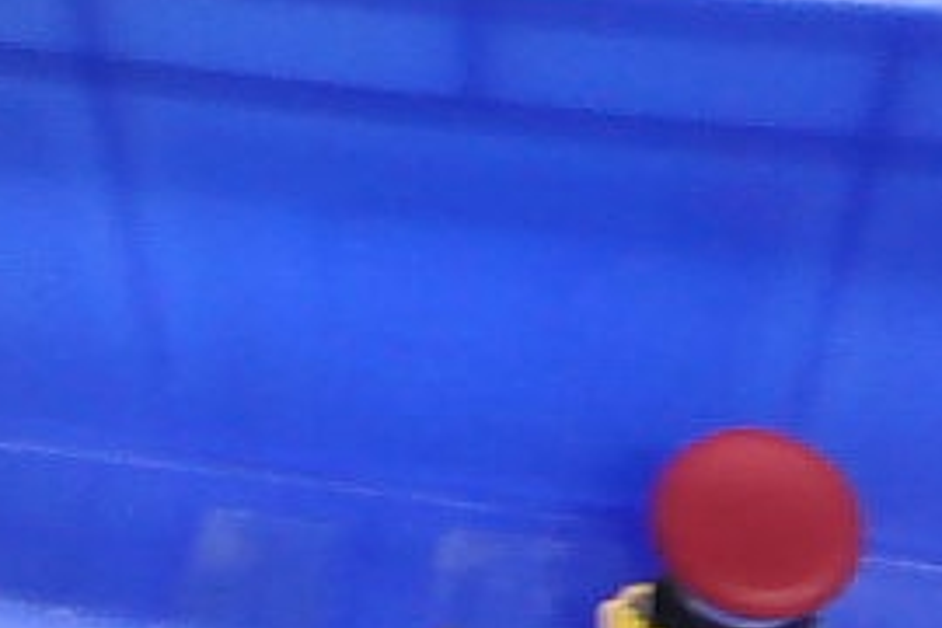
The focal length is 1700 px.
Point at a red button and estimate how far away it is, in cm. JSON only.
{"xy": [755, 518], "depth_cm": 29.6}
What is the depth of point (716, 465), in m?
0.303
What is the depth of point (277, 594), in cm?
36.9
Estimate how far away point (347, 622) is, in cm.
36.4
